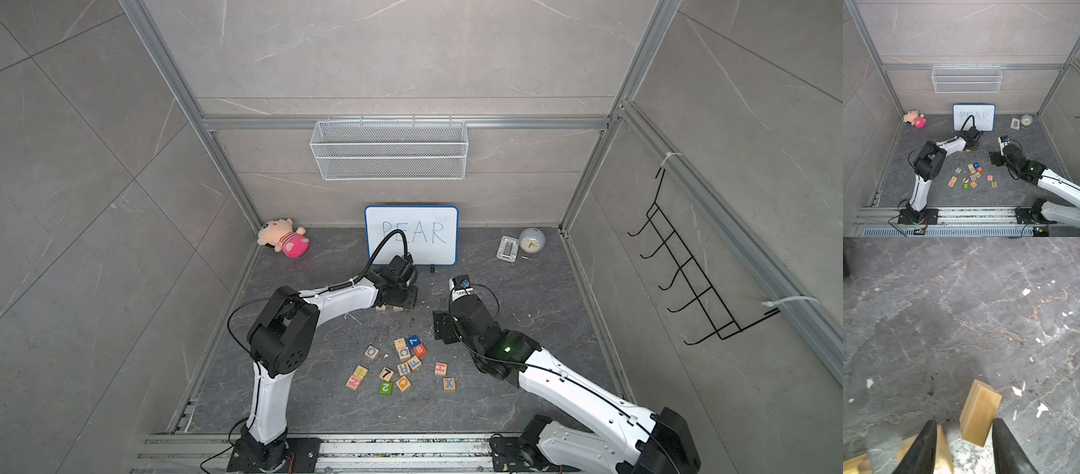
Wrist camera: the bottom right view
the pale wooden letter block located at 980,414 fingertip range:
1.4 cm
